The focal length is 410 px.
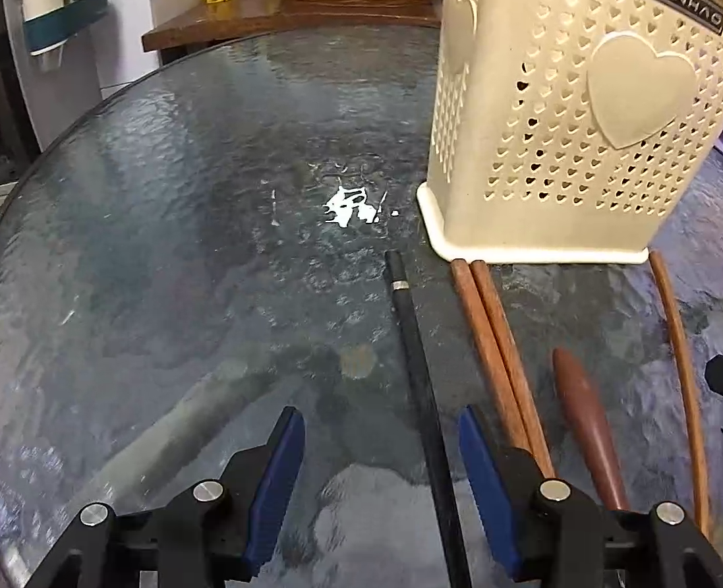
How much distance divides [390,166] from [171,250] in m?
0.136

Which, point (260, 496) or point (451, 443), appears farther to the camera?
point (451, 443)

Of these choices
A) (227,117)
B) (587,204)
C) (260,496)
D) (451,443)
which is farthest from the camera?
(227,117)

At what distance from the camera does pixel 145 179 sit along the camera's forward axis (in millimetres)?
230

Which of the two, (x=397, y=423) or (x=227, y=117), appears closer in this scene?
(x=397, y=423)

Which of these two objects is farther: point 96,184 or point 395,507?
point 96,184

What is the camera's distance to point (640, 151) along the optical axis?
135 millimetres

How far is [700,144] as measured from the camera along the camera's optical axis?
12.8 cm

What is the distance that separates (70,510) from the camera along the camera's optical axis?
10.4 cm

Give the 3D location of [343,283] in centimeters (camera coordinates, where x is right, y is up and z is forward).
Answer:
(-0.8, 0.4, 17.6)

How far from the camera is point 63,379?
0.138 meters

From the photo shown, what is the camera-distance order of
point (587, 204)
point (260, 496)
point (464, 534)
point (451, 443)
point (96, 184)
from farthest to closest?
point (96, 184), point (587, 204), point (451, 443), point (464, 534), point (260, 496)

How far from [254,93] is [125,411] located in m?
0.287

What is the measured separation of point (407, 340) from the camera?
158 mm

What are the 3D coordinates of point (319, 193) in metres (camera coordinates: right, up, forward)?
(-0.023, 0.055, 0.218)

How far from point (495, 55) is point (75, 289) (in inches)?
8.38

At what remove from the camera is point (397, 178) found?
23.0 cm

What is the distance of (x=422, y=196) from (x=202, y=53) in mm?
399

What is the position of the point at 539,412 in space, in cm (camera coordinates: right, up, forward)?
(6.7, -4.5, 13.8)

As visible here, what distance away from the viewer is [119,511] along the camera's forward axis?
0.352 feet

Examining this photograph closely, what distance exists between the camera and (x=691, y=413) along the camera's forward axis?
0.420ft

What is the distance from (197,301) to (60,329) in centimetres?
7.5

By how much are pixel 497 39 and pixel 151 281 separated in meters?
0.175
